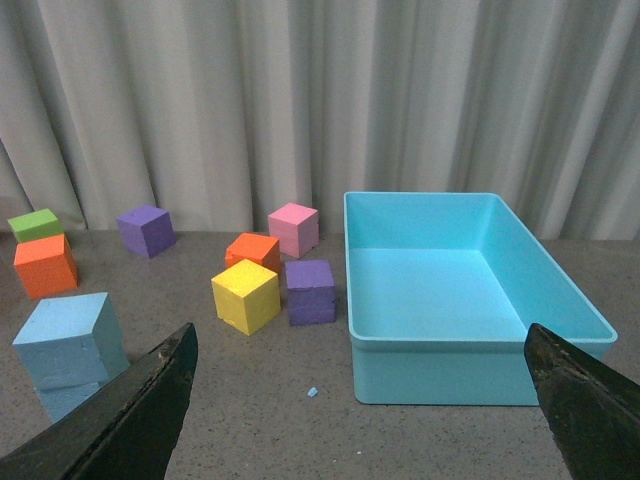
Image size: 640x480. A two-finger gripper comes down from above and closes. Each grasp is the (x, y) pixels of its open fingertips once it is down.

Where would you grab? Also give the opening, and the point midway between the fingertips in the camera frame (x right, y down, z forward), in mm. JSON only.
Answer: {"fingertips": [[283, 282], [338, 306]], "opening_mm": 89, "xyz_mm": [-14, 63, 515]}

